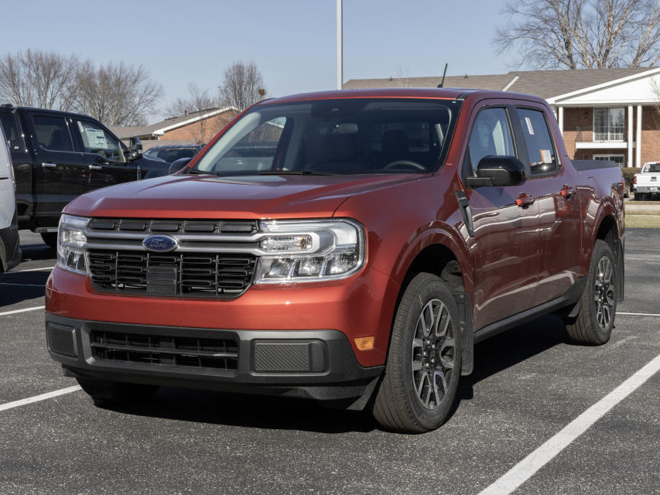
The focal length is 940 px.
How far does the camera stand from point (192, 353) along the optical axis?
446 cm

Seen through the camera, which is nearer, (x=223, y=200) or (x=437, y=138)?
(x=223, y=200)

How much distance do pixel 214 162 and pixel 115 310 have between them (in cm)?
173

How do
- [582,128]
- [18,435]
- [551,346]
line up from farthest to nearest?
[582,128]
[551,346]
[18,435]

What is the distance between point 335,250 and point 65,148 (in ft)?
35.6

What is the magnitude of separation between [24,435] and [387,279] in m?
2.09

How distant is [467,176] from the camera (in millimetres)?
5536

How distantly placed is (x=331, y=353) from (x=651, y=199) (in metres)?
41.7

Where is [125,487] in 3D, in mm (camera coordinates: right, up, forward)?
(-888, -1045, 4115)

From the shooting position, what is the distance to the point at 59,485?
4150 millimetres

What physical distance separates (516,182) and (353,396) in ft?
6.18

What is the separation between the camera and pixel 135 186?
17.0 ft

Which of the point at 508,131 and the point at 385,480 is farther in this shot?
the point at 508,131

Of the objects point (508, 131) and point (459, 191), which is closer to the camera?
point (459, 191)

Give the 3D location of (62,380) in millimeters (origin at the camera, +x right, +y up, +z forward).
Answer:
(-1771, -883, 6264)

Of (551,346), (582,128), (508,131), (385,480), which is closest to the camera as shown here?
(385,480)

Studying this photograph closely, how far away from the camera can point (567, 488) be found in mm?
4079

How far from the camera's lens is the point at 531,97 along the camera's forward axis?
23.1ft

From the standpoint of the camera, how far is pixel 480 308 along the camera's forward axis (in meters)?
5.50

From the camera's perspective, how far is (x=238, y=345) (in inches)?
171

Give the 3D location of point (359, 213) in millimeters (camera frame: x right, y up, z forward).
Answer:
(140, 163, 4471)

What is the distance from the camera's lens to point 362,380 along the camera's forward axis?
14.8 feet

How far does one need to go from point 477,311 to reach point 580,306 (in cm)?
211
